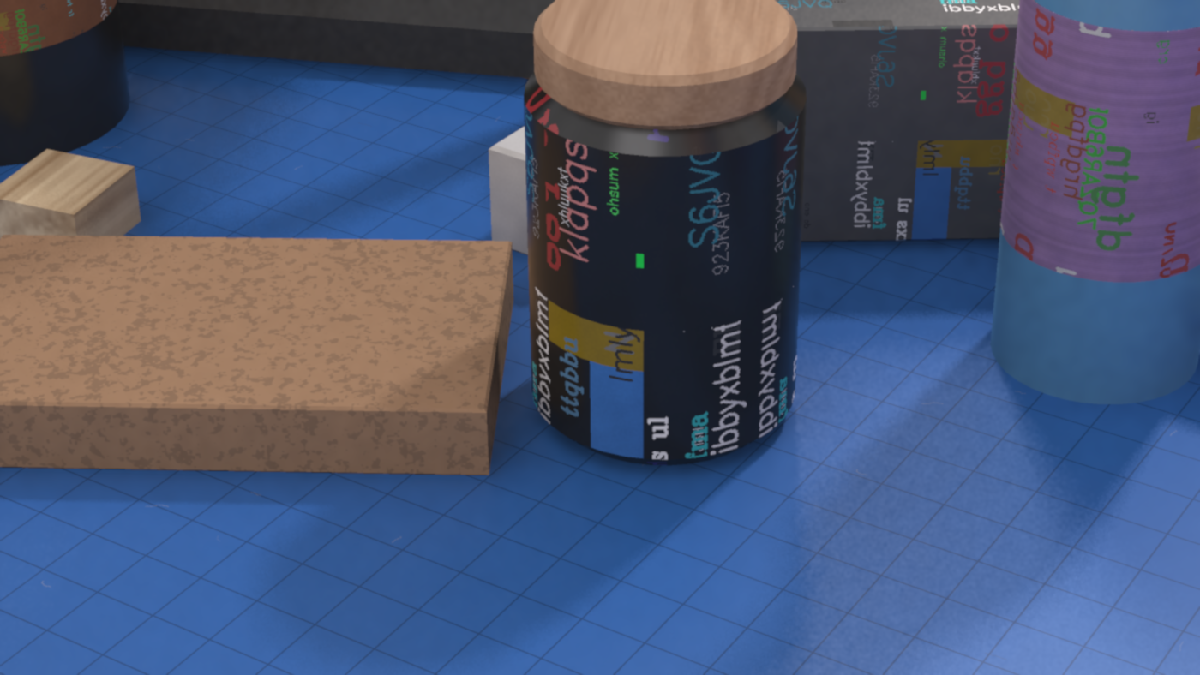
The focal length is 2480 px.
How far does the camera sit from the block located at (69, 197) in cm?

about 77.2 centimeters

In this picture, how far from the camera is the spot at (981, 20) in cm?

about 74.4 centimeters

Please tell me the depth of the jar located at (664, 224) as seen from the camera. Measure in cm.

about 63.2 centimeters

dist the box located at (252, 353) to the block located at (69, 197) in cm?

about 11.9 centimeters

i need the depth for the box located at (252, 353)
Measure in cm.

about 68.8 centimeters

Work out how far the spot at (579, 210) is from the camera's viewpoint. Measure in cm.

about 63.8 centimeters

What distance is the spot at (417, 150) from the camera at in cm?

about 84.1 centimeters

